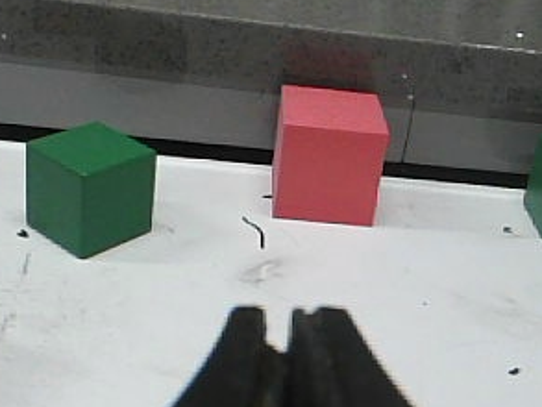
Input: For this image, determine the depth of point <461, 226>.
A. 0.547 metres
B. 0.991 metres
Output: A.
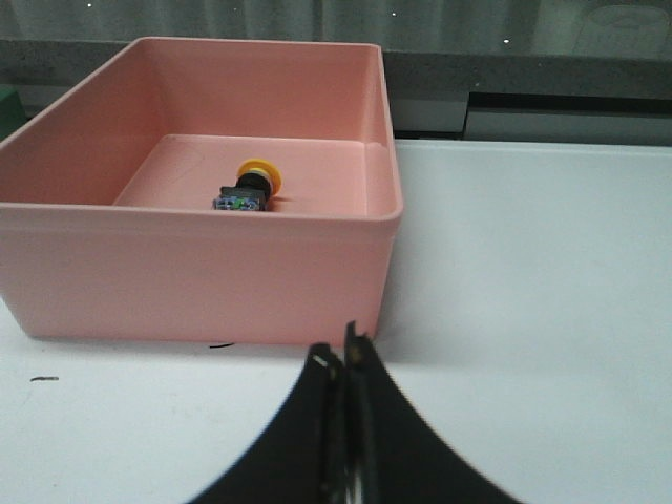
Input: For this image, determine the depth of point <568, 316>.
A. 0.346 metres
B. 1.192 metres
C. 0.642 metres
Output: A.
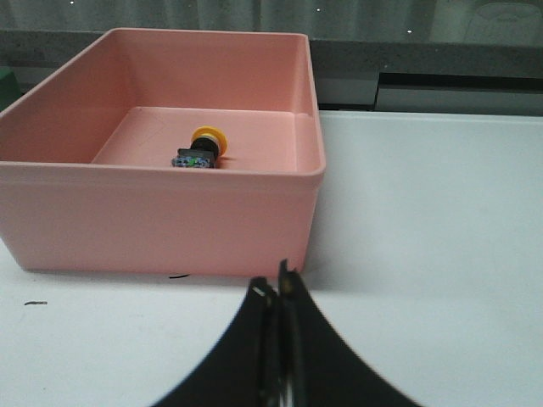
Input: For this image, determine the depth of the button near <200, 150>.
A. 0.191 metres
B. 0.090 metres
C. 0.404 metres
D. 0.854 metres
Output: C.
